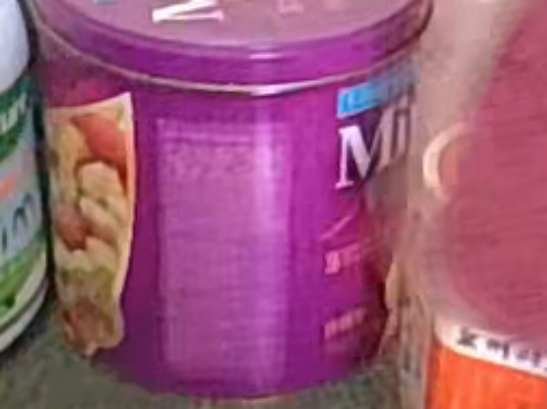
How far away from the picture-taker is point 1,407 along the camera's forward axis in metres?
0.530

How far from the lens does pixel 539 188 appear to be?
39.6 centimetres

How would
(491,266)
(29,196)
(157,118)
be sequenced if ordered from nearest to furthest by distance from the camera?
(491,266), (157,118), (29,196)

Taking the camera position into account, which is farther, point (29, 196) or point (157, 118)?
point (29, 196)

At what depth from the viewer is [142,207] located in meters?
0.495

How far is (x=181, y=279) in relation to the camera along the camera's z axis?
506 mm

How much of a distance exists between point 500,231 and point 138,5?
0.157 meters

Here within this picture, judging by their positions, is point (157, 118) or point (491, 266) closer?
point (491, 266)

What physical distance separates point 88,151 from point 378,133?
0.108 metres

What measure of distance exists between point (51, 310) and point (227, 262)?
10.4cm

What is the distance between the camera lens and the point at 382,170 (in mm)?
511

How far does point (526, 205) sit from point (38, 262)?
232 millimetres

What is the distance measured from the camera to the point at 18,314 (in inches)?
21.69

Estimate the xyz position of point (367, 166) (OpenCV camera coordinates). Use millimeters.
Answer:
(34, -14, 502)

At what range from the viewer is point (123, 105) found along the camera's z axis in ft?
1.566

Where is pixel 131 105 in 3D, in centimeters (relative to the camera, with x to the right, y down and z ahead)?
(-5.0, -3.5, 47.6)

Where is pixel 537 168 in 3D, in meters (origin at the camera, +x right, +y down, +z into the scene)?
(0.076, -0.010, 0.395)

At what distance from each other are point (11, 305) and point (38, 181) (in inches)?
2.02

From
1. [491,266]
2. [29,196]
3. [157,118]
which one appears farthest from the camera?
[29,196]

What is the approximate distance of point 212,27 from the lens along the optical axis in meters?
0.473

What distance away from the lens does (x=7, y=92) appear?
0.502 meters
